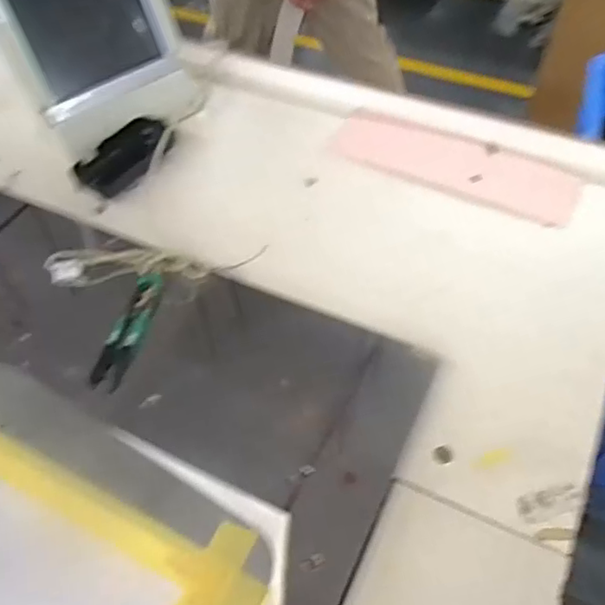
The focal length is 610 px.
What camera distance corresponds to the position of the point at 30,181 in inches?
22.96

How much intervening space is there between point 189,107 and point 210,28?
0.91 metres

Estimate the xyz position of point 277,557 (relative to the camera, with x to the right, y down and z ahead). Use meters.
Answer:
(-0.015, 0.149, 0.354)

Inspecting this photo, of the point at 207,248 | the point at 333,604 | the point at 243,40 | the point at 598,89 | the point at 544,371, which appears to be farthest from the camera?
the point at 243,40

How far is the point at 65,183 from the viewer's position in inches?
22.94

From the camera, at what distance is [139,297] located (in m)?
0.47

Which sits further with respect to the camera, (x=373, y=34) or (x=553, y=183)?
(x=373, y=34)

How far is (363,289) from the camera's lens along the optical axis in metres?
0.51

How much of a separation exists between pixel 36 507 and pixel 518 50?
2.58 m

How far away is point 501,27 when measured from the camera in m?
2.41

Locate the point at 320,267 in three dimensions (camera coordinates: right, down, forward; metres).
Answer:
(0.016, -0.031, 0.526)

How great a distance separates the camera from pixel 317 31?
140.9 cm

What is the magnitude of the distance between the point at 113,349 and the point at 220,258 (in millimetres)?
116

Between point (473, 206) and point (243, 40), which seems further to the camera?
point (243, 40)

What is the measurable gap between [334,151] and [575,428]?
343mm

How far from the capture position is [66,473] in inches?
15.26

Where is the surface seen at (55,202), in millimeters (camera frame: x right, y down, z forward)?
(-233, -95, 573)

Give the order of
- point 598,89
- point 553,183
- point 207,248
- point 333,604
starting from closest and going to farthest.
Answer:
point 333,604 < point 207,248 < point 553,183 < point 598,89

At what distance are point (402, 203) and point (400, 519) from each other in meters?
0.30

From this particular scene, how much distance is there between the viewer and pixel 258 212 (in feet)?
1.81

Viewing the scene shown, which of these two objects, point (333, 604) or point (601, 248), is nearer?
point (333, 604)

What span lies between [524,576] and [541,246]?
278 millimetres

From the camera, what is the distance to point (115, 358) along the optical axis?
0.45m
